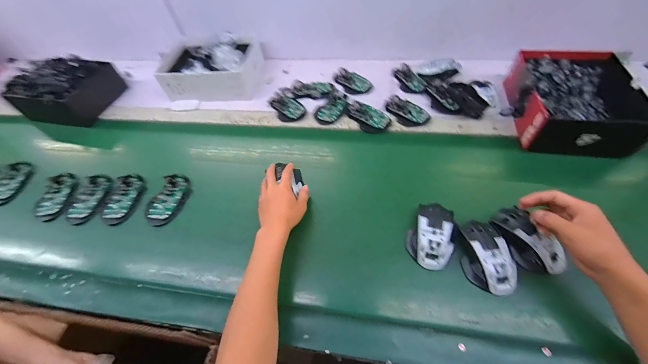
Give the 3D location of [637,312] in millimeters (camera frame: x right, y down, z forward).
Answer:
(372, 155, 328)

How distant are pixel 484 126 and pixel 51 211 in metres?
0.95

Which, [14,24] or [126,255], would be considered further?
[14,24]

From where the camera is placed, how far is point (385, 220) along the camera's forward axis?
2.135 ft

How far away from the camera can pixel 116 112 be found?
778 mm

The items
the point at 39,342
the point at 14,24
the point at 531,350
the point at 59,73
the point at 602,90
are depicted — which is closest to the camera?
the point at 531,350

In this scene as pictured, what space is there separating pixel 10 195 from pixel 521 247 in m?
1.04

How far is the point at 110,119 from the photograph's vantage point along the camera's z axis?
766 millimetres

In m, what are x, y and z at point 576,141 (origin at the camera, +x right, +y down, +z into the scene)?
(0.481, -0.078, 0.525)

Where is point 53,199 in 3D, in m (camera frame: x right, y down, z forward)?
(-0.583, 0.037, 0.593)

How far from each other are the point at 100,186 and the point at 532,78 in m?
1.00

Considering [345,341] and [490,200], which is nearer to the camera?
[345,341]

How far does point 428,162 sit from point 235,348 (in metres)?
0.50

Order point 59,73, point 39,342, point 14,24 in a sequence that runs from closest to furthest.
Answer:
1. point 39,342
2. point 59,73
3. point 14,24

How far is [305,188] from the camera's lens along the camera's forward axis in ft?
1.72

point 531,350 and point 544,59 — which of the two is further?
point 544,59

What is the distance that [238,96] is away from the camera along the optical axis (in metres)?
0.74

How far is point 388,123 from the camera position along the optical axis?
25.24 inches

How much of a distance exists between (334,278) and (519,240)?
0.37 meters

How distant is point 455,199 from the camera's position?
2.002 feet

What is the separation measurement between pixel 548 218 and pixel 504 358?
0.655 ft

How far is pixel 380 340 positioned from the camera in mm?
402

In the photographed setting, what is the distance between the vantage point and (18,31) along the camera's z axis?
101.8cm
